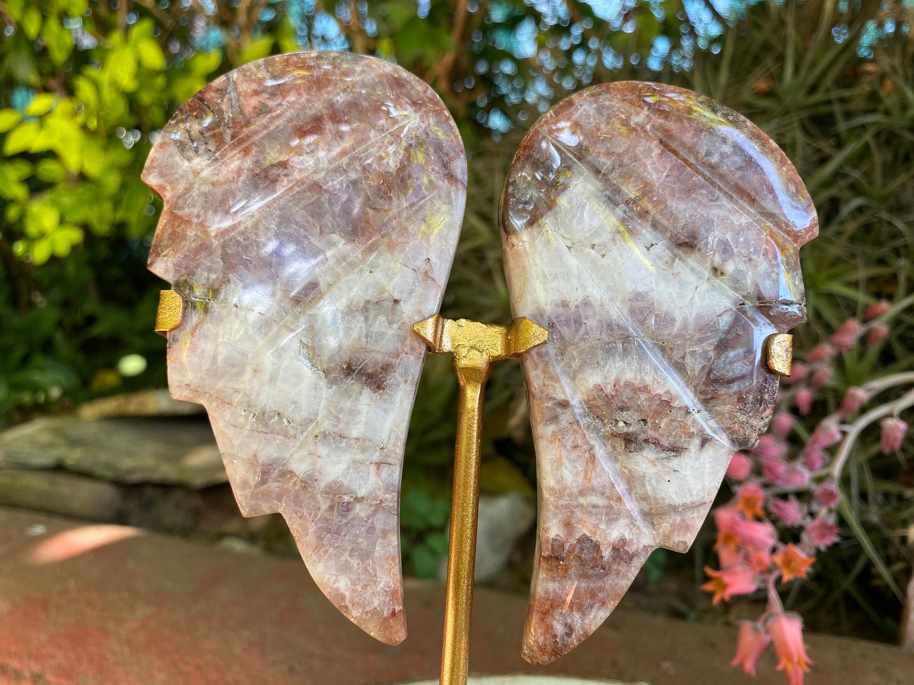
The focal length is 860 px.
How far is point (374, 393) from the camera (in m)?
0.25
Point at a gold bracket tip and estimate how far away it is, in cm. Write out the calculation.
Location: (480, 336)
Opposite edges: (416, 334), (546, 340)
Size in the image = √((546 - 416)² + (340 - 334)²) = 130 px
Actual size ≈ 3.8 cm
Distance = focal length × actual size / size in the image = 860 × 3.8 / 130 = 25.1 cm
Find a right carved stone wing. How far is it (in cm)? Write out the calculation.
Location: (643, 329)
Opposite edges: (569, 649), (679, 91)
Size in the image = √((679 - 569)² + (649 - 91)²) = 569 px
Actual size ≈ 16.2 cm
Distance = focal length × actual size / size in the image = 860 × 16.2 / 569 = 24.5 cm
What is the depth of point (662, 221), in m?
0.25
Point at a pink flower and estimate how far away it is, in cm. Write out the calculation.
Location: (730, 582)
Opposite edges: (701, 586), (758, 578)
Size in the image = √((758 - 701)² + (586 - 578)²) = 58 px
Actual size ≈ 2.2 cm
Distance = focal length × actual size / size in the image = 860 × 2.2 / 58 = 32.6 cm
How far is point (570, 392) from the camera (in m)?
0.25
